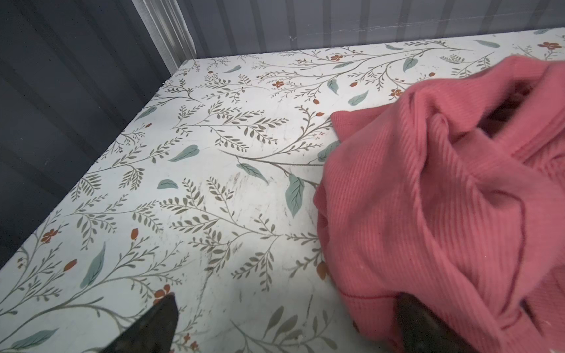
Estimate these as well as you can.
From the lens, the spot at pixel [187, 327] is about 136 millimeters away.
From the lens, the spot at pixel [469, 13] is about 311 millimeters away.
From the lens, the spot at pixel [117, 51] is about 322 millimeters away.
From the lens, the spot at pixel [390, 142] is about 101 millimeters away.
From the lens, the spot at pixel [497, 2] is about 297 millimeters away.
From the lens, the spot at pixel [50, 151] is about 251 millimeters away.
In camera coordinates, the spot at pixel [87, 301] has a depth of 157 millimeters.
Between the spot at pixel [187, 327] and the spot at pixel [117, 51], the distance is 358 millimeters.
